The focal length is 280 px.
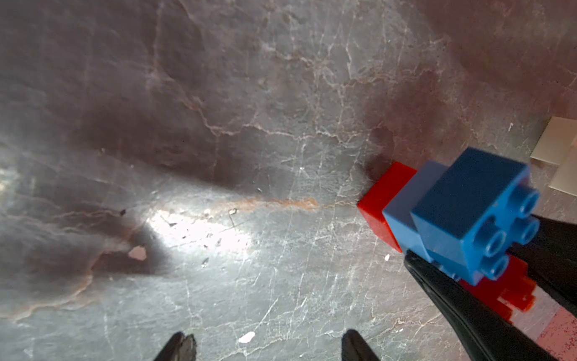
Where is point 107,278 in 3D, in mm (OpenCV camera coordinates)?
(-66, 33, 97)

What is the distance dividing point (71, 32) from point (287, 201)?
0.093 metres

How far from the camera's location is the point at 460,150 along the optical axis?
0.619 feet

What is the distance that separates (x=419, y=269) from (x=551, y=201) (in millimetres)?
280

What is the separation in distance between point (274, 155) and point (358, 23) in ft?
0.191

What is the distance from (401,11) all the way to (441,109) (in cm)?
6.1

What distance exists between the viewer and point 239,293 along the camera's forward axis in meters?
0.134

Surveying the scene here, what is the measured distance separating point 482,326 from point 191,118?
125 millimetres

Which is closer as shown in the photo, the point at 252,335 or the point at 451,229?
the point at 451,229

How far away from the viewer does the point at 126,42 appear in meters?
0.076

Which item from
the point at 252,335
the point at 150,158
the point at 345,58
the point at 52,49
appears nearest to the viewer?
the point at 52,49

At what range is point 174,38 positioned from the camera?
82mm

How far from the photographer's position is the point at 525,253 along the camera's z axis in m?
0.140

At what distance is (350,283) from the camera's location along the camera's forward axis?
18.0 cm

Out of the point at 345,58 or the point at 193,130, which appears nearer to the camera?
the point at 193,130

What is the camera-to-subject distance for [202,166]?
10.1cm

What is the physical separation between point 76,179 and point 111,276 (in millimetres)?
37

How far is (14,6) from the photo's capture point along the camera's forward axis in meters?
0.062

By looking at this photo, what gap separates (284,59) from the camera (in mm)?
103

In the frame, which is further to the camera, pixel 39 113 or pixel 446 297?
pixel 446 297

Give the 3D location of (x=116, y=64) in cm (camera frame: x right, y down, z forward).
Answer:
(-4.9, -3.1, 7.7)

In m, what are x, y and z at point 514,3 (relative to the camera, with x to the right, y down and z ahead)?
(0.118, -0.087, 0.161)

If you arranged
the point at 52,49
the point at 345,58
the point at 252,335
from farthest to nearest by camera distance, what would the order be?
the point at 252,335 → the point at 345,58 → the point at 52,49
